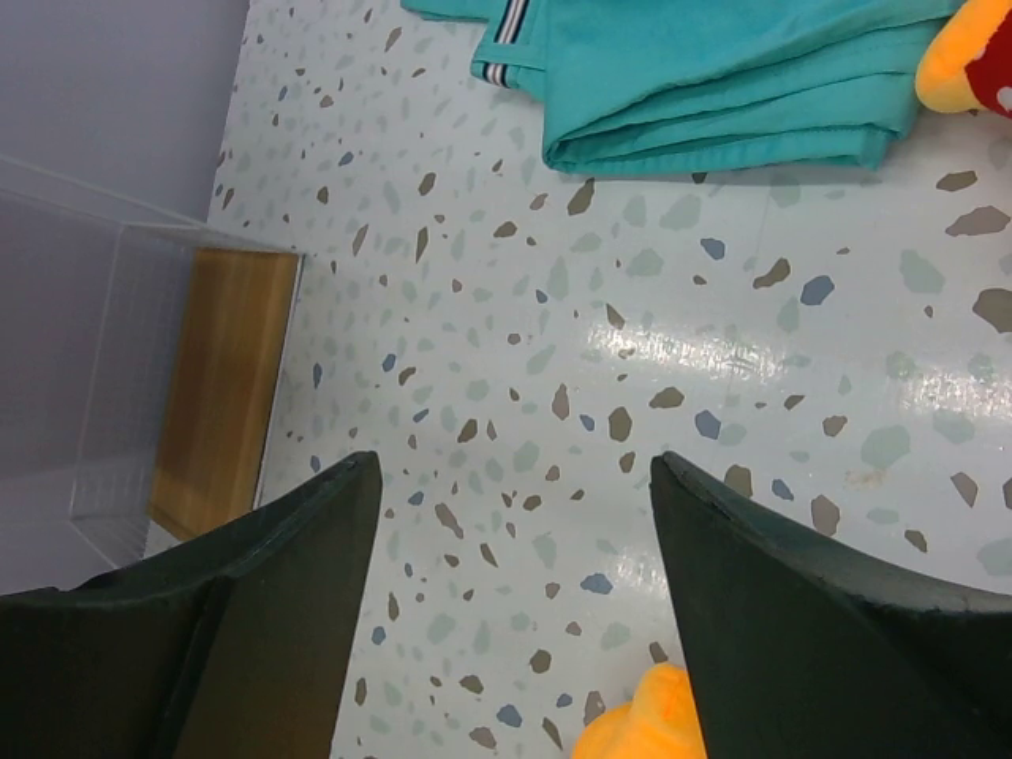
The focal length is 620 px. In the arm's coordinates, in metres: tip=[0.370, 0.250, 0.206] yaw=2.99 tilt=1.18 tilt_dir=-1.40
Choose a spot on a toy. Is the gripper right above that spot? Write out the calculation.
Toy: pixel (655, 726)
Spot straight below the gripper: (758, 488)
Gap right in the image ≈ -0.025 m
Gap up in the image ≈ -0.093 m
Image right, in the arm's axes = (cos(yaw), sin(yaw)) = (cos(2.99), sin(2.99)) = (-0.989, 0.151)
Image up, in the arm's axes = (-sin(yaw), cos(yaw)) = (-0.151, -0.989)
Move = gap right × image right + gap up × image up = -0.025 × (-0.989, 0.151) + (-0.093) × (-0.151, -0.989) = (0.039, 0.088) m
Target = tip + move = (0.370, 0.250) + (0.039, 0.088) = (0.409, 0.338) m
Distance to move = √(0.039² + 0.088²) = 0.096 m
Lined up (within 0.02 m)? 0.096 ≥ 0.02, so no
